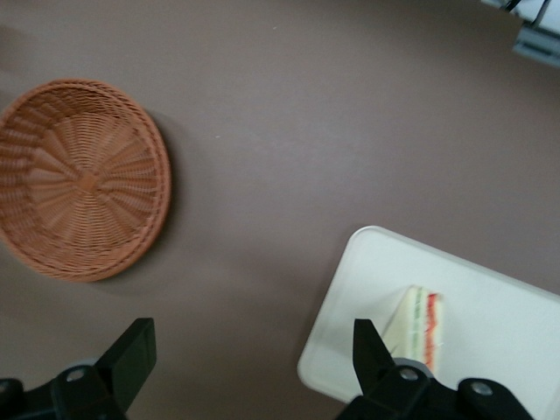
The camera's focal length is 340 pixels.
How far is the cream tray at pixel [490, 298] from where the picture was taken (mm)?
From where the picture was taken, the cream tray at pixel [490, 298] is about 495 mm away.

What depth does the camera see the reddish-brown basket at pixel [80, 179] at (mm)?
From where the picture was taken, the reddish-brown basket at pixel [80, 179] is about 527 mm away.

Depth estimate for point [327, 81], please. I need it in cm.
Point [327, 81] appears at a camera distance of 50.2 cm.

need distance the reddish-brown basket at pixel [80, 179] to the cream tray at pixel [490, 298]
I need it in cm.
The reddish-brown basket at pixel [80, 179] and the cream tray at pixel [490, 298] sit about 64.7 cm from each other.

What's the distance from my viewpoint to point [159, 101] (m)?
Looking through the camera, point [159, 101] is about 0.525 m away.

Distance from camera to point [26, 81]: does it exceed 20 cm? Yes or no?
yes

